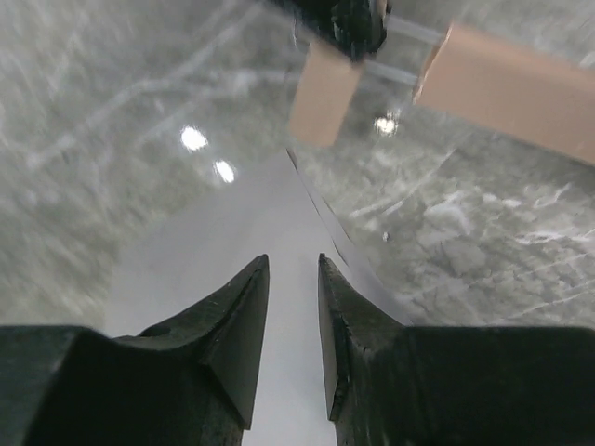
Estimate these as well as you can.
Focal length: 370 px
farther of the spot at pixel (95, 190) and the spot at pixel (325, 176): spot at pixel (95, 190)
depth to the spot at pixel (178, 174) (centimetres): 22.7
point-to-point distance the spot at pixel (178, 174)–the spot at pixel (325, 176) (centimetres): 9.3
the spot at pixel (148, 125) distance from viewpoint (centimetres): 22.8
